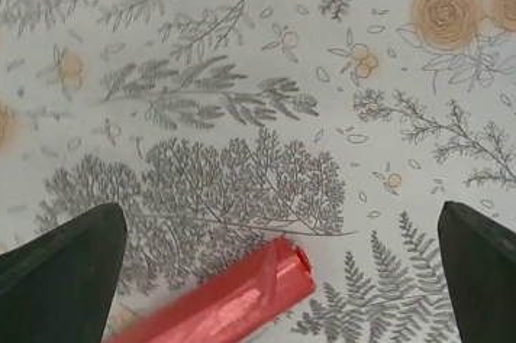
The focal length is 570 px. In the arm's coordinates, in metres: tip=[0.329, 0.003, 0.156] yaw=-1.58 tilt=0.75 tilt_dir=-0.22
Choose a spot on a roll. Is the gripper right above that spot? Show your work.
Roll: pixel (203, 324)
Where the gripper would land: (230, 141)
Error right in the picture ≈ -0.016 m
Error up in the picture ≈ -0.088 m
Picture right, in the arm's axes = (cos(yaw), sin(yaw)) = (cos(-1.58), sin(-1.58)) = (-0.009, -1.000)
Picture up, in the arm's axes = (-sin(yaw), cos(yaw)) = (1.000, -0.009)
Move = error right × picture right + error up × picture up = -0.016 × (-0.009, -1.000) + (-0.088) × (1.000, -0.009) = (-0.088, 0.017) m
Goal = tip + move = (0.329, 0.003) + (-0.088, 0.017) = (0.241, 0.020) m
Distance to move = √((-0.088)² + 0.017²) = 0.090 m
Lined up (within 0.02 m)? 0.090 ≥ 0.02, so no
